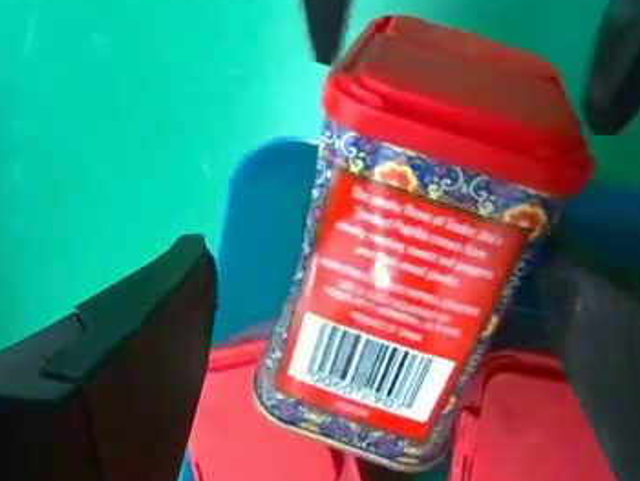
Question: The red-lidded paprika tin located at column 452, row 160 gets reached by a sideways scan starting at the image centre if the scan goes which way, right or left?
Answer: right

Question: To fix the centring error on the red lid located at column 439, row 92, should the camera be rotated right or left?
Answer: right

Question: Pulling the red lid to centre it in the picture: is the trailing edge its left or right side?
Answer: right

